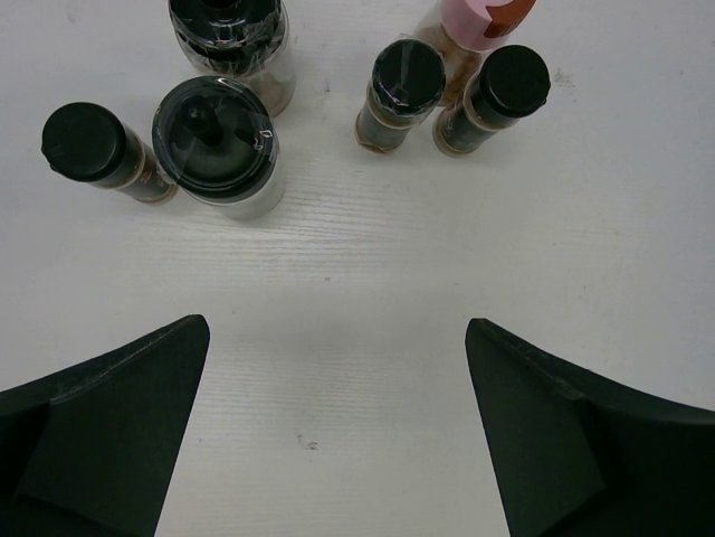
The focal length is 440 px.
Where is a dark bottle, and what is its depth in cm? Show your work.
Location: (91, 148)
Opposite edges: (100, 188), (122, 123)
Size in the image = sqrt((122 - 100)^2 + (188 - 123)^2) = 69 px
Real size ≈ 3.7 cm
Depth = focal length * real size / size in the image = 440 * 3.7 / 69 = 23.6 cm
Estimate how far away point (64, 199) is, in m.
0.32
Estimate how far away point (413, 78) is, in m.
0.23
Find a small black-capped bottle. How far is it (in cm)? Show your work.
Location: (509, 88)
Opposite edges: (473, 77), (506, 128)
Size in the image = sqrt((506 - 473)^2 + (128 - 77)^2) = 61 px
Real size ≈ 3.6 cm
Depth = focal length * real size / size in the image = 440 * 3.6 / 61 = 26.0 cm
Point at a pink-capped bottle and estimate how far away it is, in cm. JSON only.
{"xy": [463, 28], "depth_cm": 25.3}
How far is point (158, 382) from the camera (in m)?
0.11
